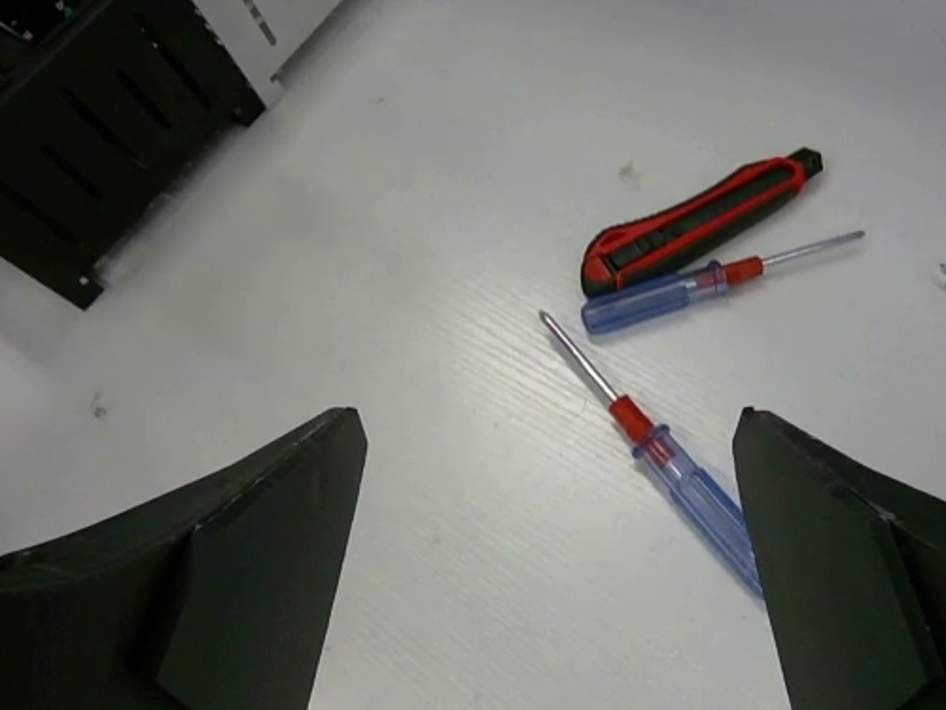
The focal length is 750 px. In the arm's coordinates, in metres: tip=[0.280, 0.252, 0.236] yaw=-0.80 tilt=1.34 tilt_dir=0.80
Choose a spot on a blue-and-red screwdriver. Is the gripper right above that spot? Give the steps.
Blue-and-red screwdriver: pixel (674, 461)
Spot straight below the gripper: (624, 591)
Error right in the picture ≈ 0.029 m
Error up in the picture ≈ 0.057 m
Picture right, in the arm's axes = (cos(yaw), sin(yaw)) = (cos(-0.80), sin(-0.80)) = (0.697, -0.717)
Picture up, in the arm's axes = (-sin(yaw), cos(yaw)) = (0.717, 0.697)
Move = error right · picture right + error up · picture up = 0.029 · (0.697, -0.717) + 0.057 · (0.717, 0.697) = (0.061, 0.019) m
Goal = tip + move = (0.280, 0.252) + (0.061, 0.019) = (0.341, 0.271) m
Length of the move = √(0.061² + 0.019²) = 0.064 m
Lined up (within 0.02 m)? 0.064 ≥ 0.02, so no
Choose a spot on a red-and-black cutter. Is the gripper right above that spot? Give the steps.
Red-and-black cutter: pixel (699, 224)
Spot straight below the gripper: (624, 591)
Error right in the picture ≈ 0.054 m
Error up in the picture ≈ 0.195 m
Picture right, in the arm's axes = (cos(yaw), sin(yaw)) = (cos(-0.80), sin(-0.80)) = (0.697, -0.717)
Picture up, in the arm's axes = (-sin(yaw), cos(yaw)) = (0.717, 0.697)
Move = error right · picture right + error up · picture up = 0.054 · (0.697, -0.717) + 0.195 · (0.717, 0.697) = (0.177, 0.097) m
Goal = tip + move = (0.280, 0.252) + (0.177, 0.097) = (0.457, 0.349) m
Length of the move = √(0.177² + 0.097²) = 0.202 m
Lined up (within 0.02 m)? 0.202 ≥ 0.02, so no
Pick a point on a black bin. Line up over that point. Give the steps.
Black bin: pixel (78, 97)
Spot straight below the gripper: (624, 591)
Error right in the picture ≈ -0.293 m
Error up in the picture ≈ 0.262 m
Picture right, in the arm's axes = (cos(yaw), sin(yaw)) = (cos(-0.80), sin(-0.80)) = (0.697, -0.717)
Picture up, in the arm's axes = (-sin(yaw), cos(yaw)) = (0.717, 0.697)
Move = error right · picture right + error up · picture up = -0.293 · (0.697, -0.717) + 0.262 · (0.717, 0.697) = (-0.016, 0.393) m
Goal = tip + move = (0.280, 0.252) + (-0.016, 0.393) = (0.264, 0.645) m
Length of the move = √((-0.016)² + 0.393²) = 0.393 m
Already lined up (within 0.02 m)? 0.393 ≥ 0.02, so no
